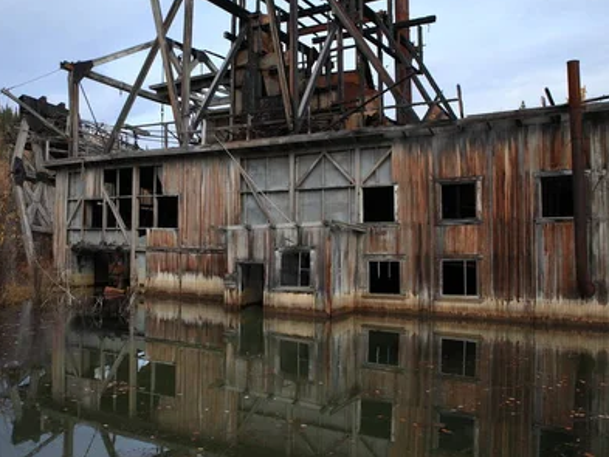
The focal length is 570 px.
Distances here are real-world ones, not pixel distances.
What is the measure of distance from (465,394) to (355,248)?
30.0 feet

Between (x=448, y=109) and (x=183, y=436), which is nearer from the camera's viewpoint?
(x=183, y=436)

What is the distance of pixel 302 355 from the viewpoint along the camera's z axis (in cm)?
1211

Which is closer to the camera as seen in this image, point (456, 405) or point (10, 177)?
point (456, 405)

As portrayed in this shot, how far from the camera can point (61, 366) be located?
36.0 ft

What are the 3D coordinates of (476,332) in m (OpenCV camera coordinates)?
(4.45, 2.69, 15.10)

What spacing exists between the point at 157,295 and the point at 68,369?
10.7m

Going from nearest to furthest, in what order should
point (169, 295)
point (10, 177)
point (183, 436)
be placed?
point (183, 436) < point (169, 295) < point (10, 177)

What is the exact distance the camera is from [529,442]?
717cm

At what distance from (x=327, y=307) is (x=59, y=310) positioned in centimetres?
855

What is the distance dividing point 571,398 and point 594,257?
7830mm

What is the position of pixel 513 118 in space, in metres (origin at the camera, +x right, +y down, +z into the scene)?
(5.87, -3.11, 16.25)

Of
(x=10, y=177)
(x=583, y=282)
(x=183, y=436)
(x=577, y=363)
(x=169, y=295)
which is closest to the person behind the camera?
(x=183, y=436)

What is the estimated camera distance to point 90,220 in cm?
2366

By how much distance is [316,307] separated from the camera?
16.6 metres

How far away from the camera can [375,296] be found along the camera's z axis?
18.0 meters

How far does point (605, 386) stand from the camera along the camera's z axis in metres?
9.70

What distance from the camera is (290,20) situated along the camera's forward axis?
19.3m

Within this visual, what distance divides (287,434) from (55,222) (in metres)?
20.2

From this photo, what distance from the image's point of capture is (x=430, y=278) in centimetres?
1740

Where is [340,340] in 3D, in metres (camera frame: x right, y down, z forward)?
(0.84, 2.70, 13.88)

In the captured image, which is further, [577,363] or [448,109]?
[448,109]

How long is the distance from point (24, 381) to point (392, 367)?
22.2ft
